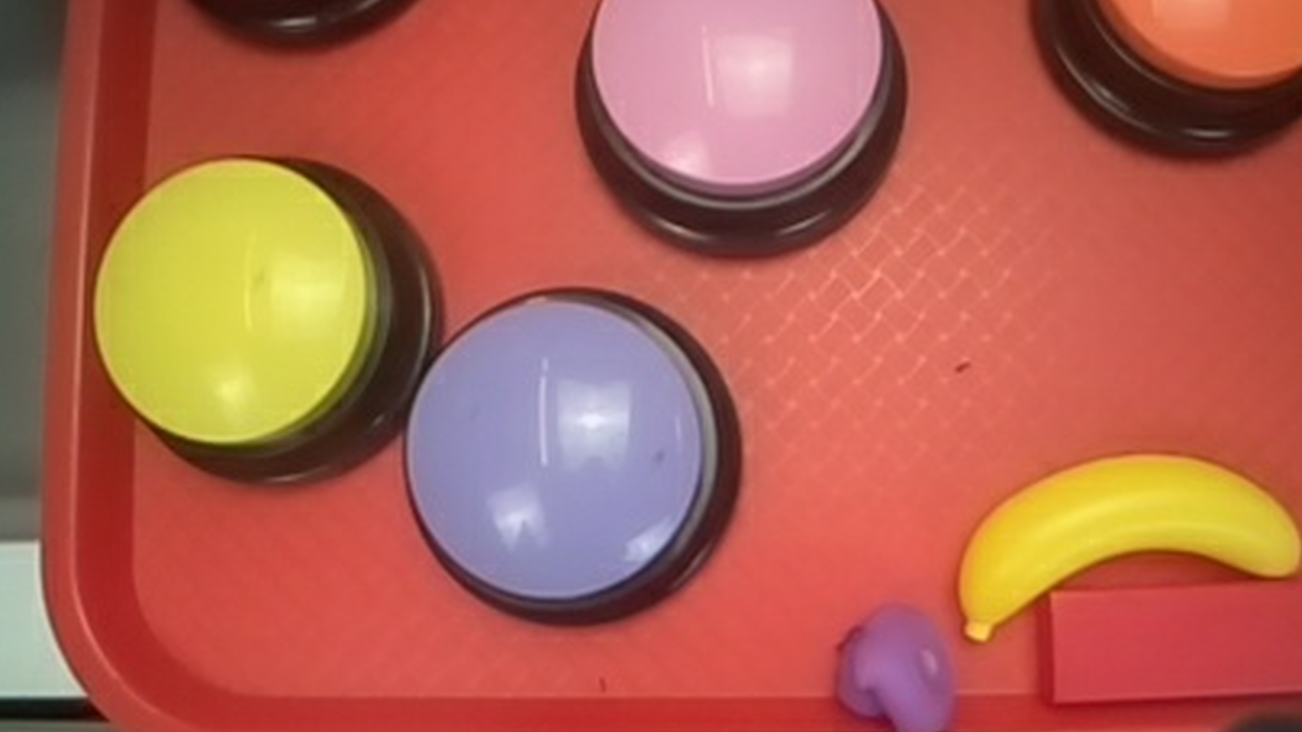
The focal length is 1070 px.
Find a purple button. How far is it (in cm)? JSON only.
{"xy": [568, 446], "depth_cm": 23.9}
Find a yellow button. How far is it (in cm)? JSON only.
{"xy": [230, 301], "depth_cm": 24.1}
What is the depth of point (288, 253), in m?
0.242
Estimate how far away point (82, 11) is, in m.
0.264
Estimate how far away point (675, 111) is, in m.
0.246
